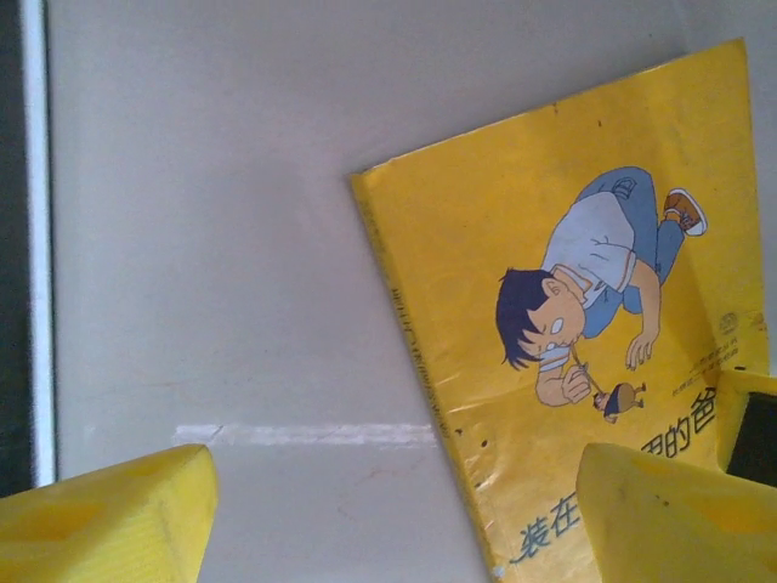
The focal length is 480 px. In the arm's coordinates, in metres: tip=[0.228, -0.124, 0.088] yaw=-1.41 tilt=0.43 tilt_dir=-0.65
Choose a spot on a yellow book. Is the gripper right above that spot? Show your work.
Yellow book: pixel (567, 248)
Where the gripper would land: (330, 364)
Gap right in the picture ≈ 0.085 m
Gap up in the picture ≈ 0.036 m
Picture right, in the arm's axes = (cos(yaw), sin(yaw)) = (cos(-1.41), sin(-1.41)) = (0.160, -0.987)
Picture up, in the arm's axes = (-sin(yaw), cos(yaw)) = (0.987, 0.160)
Move = gap right · picture right + gap up · picture up = 0.085 · (0.160, -0.987) + 0.036 · (0.987, 0.160) = (0.049, -0.078) m
Goal = tip + move = (0.228, -0.124) + (0.049, -0.078) = (0.277, -0.202) m
Distance to move = √(0.049² + (-0.078)²) = 0.092 m
Lined up (within 0.02 m)? 0.092 ≥ 0.02, so no
